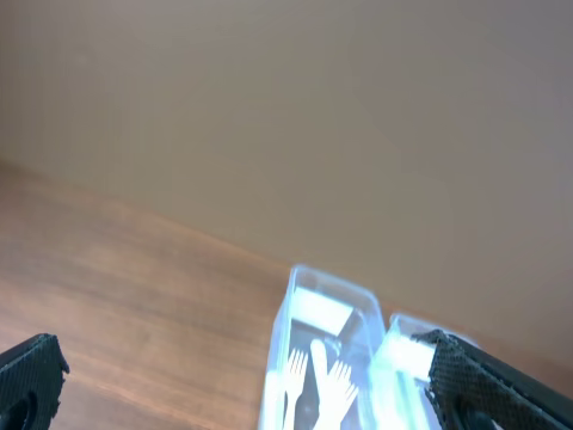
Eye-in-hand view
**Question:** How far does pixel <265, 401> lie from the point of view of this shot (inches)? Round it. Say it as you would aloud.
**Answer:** eighteen inches

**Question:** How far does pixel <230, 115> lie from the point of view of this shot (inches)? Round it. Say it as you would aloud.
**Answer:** twenty-five inches

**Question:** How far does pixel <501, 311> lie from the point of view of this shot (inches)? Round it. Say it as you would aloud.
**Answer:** thirty inches

